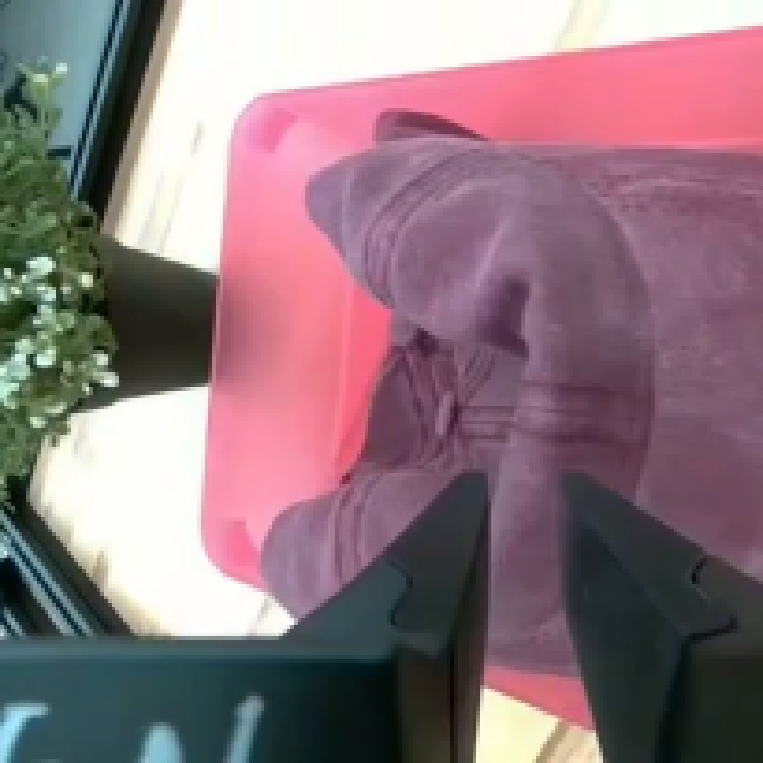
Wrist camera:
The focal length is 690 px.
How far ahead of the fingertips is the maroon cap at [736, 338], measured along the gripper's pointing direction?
The forward offset of the maroon cap at [736, 338] from the gripper's fingertips along the gripper's pointing direction is 47 mm.
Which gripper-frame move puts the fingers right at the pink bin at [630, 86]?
The gripper-frame move from the fingertips to the pink bin at [630, 86] is 37 mm right, 70 mm up and 118 mm forward.
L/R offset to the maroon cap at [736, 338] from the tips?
The lateral move that lines the hand up with the maroon cap at [736, 338] is 49 mm right.
